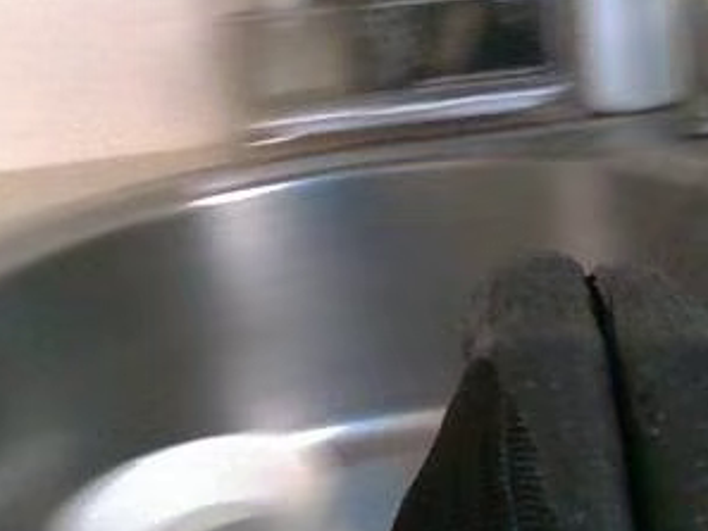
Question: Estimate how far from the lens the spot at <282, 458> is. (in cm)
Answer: Looks like 49.8 cm.

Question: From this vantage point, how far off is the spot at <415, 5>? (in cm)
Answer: I'd say 54.0 cm.

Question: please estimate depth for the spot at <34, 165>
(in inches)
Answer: About 25.4 in.

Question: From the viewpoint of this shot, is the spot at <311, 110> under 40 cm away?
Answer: No

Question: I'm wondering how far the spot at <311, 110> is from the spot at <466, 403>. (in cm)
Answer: Around 49.9 cm.

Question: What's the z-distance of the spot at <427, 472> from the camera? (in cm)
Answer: Around 7.1 cm.

